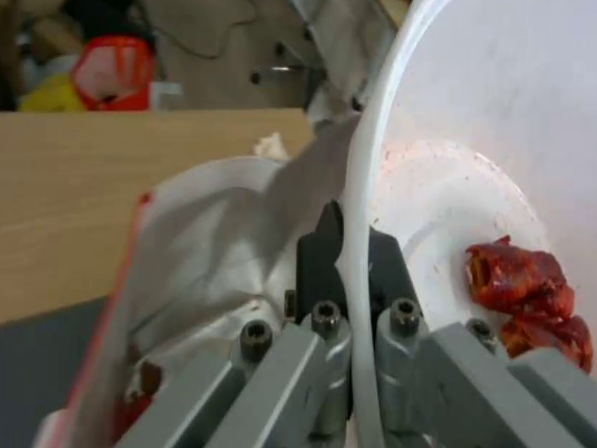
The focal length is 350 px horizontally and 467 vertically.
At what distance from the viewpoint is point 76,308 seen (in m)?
0.437

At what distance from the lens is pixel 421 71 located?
183 mm

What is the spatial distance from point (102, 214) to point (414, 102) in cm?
47.0

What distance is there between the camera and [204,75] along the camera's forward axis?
1935 mm

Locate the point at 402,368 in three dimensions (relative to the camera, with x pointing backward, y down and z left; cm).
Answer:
(-9.8, 3.1, -3.0)

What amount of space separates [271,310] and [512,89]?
36.9cm

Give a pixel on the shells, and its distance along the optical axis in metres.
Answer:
(532,298), 0.190 metres

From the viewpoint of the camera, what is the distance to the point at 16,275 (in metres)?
0.429

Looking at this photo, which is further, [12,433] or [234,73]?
[234,73]

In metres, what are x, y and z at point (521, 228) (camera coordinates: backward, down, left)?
(-0.220, 0.002, -0.145)

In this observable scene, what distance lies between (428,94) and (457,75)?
1.8cm

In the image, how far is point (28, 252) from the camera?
445 millimetres

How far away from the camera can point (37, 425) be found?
37.1 centimetres

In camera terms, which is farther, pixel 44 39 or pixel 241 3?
pixel 241 3

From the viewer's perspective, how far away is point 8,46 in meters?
1.262

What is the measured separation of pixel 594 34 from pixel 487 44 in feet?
0.186

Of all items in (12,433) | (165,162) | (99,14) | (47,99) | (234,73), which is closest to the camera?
(12,433)

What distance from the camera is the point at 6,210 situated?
0.457 m
